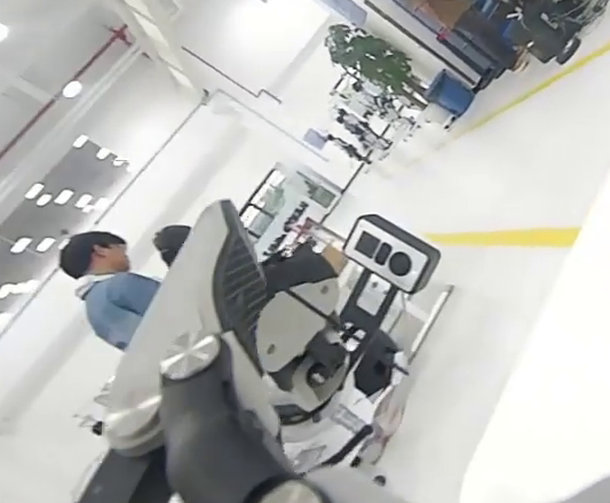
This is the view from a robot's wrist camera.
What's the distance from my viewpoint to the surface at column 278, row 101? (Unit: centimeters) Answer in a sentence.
The camera sees the surface at column 278, row 101 at a depth of 758.0 cm.

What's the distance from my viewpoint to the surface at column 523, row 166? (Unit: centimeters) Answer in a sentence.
The camera sees the surface at column 523, row 166 at a depth of 306.2 cm.

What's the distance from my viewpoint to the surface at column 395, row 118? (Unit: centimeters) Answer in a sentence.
The camera sees the surface at column 395, row 118 at a depth of 659.1 cm.

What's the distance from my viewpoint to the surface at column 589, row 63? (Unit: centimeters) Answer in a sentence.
The camera sees the surface at column 589, row 63 at a depth of 293.1 cm.

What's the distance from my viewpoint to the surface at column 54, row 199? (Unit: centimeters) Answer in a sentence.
The camera sees the surface at column 54, row 199 at a depth of 781.6 cm.

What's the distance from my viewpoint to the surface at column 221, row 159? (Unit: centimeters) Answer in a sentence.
The camera sees the surface at column 221, row 159 at a depth of 776.6 cm.

